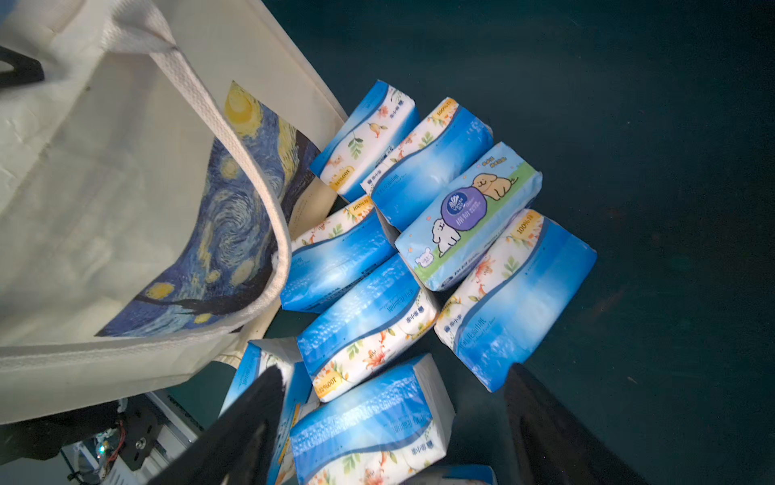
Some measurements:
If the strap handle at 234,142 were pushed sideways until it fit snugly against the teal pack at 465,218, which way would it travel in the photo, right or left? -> Right
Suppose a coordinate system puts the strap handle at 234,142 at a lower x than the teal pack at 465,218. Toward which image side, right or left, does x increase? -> Right
